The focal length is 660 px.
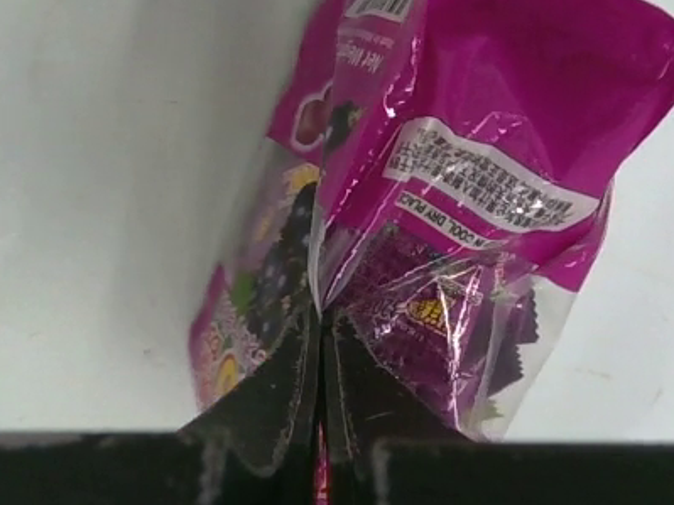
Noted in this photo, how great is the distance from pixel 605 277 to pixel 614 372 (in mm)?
54

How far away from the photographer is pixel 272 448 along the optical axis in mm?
73

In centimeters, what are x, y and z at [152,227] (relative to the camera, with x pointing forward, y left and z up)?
(24.0, 6.7, 0.9)

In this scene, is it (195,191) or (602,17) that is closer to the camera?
(602,17)

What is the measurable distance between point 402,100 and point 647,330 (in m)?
0.265

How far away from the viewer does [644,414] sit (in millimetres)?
357

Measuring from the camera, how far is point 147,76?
0.225m

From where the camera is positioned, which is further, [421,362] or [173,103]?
[173,103]

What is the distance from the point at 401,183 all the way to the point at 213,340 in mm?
109

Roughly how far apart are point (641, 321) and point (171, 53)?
262 mm

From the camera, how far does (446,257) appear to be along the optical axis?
14.3 centimetres

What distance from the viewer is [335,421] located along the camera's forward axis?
0.275ft

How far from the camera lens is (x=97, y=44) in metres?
0.217

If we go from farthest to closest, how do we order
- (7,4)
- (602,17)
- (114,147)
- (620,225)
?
(620,225)
(114,147)
(7,4)
(602,17)

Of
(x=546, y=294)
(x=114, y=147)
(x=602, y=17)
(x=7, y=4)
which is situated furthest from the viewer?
(x=114, y=147)

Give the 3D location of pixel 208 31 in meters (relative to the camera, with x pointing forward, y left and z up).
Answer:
(0.228, 0.045, 0.077)

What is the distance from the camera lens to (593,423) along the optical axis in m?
0.345

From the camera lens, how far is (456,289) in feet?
0.481

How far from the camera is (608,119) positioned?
134 millimetres

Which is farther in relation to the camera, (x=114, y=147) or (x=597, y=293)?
(x=597, y=293)

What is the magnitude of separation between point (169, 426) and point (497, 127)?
188 millimetres

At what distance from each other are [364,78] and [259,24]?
0.333 ft

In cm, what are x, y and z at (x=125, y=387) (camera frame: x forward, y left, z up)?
(25.2, 8.1, -5.2)
